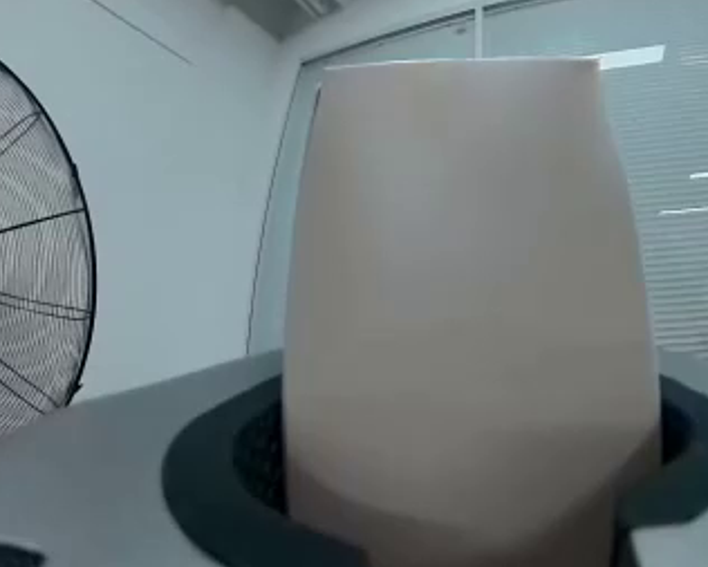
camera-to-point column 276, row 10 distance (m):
1.96
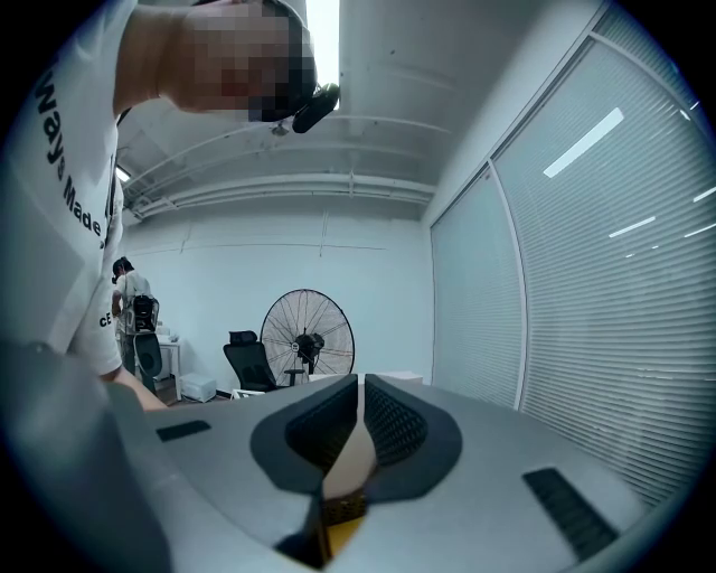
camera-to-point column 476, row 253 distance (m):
1.21
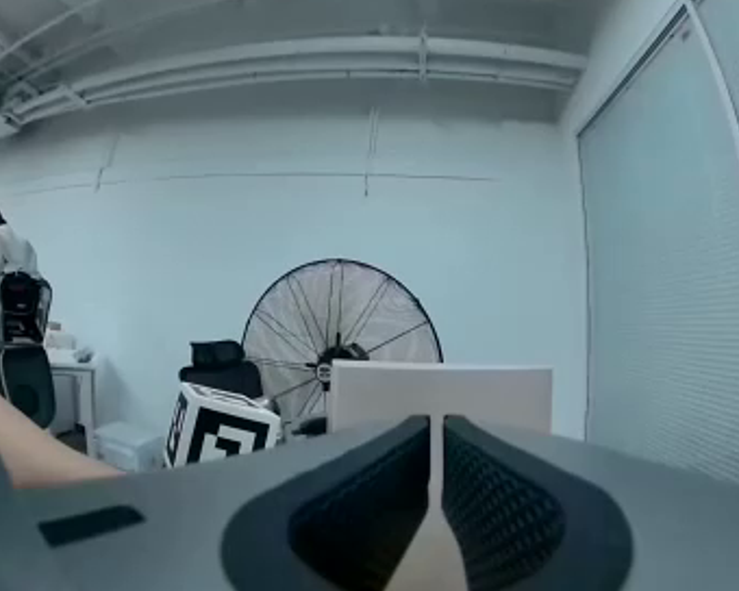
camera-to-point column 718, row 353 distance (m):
0.72
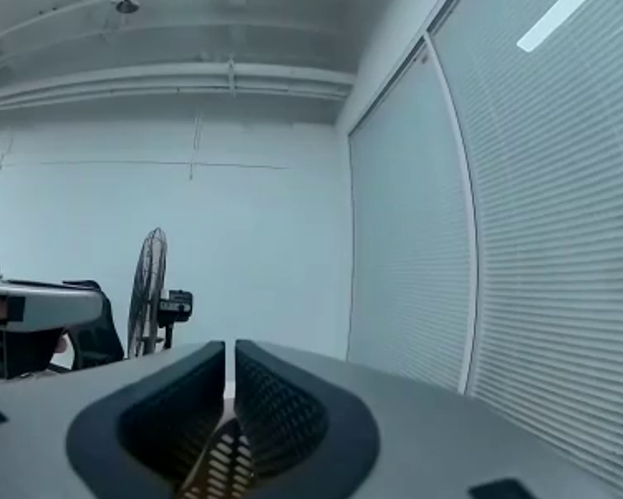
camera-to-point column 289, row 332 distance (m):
2.11
